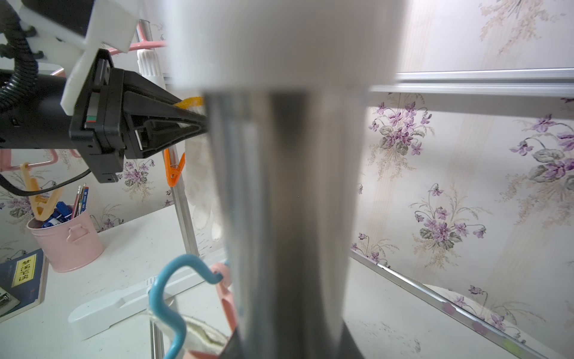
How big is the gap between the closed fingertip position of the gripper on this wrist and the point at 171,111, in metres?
0.182

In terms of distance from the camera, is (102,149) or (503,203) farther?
(503,203)

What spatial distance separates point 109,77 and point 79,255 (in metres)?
0.504

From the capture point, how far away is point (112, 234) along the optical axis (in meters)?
0.572

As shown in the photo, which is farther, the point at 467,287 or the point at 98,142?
the point at 467,287

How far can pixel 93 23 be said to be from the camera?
11.8 cm

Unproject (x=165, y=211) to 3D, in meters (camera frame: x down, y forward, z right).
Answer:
(0.106, 0.677, -0.417)

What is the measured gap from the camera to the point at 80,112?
0.510 ft

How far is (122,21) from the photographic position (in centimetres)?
12.8

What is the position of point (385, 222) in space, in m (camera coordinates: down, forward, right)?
(0.104, 0.511, 0.245)

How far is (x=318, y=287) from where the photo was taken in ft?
0.200

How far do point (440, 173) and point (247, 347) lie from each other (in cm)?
47.9

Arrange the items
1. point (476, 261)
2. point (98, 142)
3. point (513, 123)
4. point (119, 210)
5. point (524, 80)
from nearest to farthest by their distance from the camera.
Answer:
point (98, 142)
point (524, 80)
point (513, 123)
point (476, 261)
point (119, 210)

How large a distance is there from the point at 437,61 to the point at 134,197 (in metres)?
0.896

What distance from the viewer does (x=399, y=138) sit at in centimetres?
44.6

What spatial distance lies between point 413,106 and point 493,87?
0.128 m

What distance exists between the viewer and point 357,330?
0.358 m

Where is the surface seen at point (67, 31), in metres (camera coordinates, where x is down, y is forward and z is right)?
(-0.078, 0.114, -0.126)

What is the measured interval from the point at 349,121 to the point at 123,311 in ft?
1.670

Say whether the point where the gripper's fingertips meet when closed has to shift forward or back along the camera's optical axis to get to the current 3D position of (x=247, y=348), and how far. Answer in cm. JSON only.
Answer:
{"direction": "back", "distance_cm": 3.5}

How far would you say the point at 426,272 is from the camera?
47.1cm

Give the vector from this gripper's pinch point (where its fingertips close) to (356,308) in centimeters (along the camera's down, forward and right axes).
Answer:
(18.6, 29.8, 13.2)

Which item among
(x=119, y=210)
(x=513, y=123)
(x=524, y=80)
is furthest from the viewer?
(x=119, y=210)

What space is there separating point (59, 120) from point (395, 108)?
0.505m

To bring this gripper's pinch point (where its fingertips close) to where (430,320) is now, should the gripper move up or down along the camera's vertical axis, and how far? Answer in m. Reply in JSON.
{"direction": "down", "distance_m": 0.196}

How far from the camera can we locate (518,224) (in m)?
0.350

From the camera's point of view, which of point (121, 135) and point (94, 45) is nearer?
point (94, 45)
